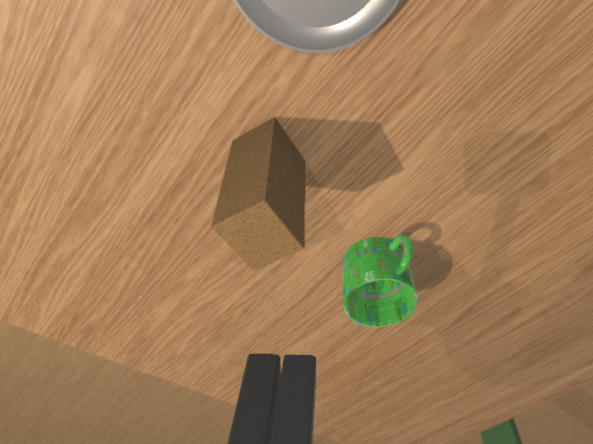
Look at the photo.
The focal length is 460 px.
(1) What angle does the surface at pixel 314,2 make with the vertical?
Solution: approx. 90 degrees
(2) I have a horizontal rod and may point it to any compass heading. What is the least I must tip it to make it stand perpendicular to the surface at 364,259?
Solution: approx. 3 degrees
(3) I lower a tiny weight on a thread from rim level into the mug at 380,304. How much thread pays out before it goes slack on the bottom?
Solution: approx. 7 centimeters
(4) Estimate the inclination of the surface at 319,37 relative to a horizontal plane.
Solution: approx. 35 degrees
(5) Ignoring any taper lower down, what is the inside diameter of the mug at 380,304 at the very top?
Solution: approx. 8 centimeters
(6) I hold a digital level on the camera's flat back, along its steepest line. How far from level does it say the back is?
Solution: approx. 39 degrees
